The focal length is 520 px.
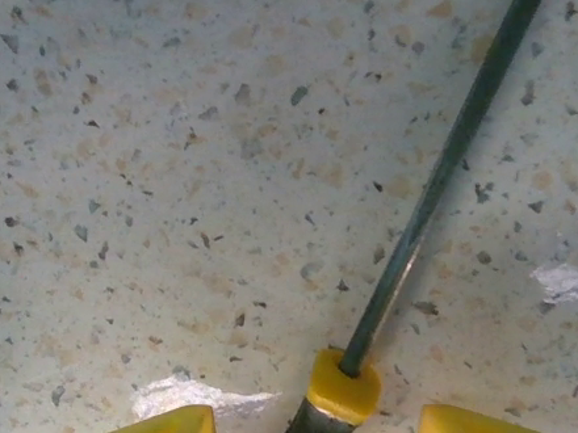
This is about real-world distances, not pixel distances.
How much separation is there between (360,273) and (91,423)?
6.7cm

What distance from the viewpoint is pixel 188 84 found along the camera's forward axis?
8.8cm

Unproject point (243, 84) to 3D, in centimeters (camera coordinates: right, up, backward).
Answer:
(-0.7, 2.2, -8.6)

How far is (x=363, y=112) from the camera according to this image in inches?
3.32

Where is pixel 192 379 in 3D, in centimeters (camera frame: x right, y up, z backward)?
(-1.9, -3.3, -10.2)

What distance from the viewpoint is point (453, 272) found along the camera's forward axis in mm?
88

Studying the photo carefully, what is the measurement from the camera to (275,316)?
0.096 m

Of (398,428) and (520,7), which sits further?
(398,428)

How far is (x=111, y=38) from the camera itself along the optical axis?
0.088 m

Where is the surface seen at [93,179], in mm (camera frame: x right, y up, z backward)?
(-35, 7, -95)

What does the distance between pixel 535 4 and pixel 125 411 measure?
105mm

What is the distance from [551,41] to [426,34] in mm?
19

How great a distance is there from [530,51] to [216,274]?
2.54 inches

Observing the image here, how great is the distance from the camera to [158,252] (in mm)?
96

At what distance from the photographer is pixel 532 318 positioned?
0.088 metres

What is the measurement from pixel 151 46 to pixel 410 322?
65 mm

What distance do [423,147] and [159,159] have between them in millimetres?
45

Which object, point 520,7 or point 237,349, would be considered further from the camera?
point 237,349

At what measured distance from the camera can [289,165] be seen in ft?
0.290

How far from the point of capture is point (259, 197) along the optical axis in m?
0.091
